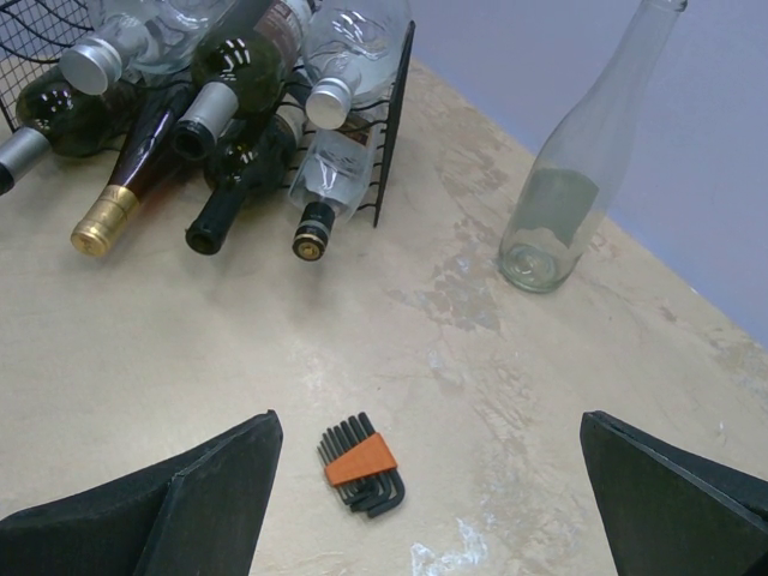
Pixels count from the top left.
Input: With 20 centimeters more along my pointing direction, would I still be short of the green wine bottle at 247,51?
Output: Yes
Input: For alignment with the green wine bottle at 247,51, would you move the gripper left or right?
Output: Left, that's it.
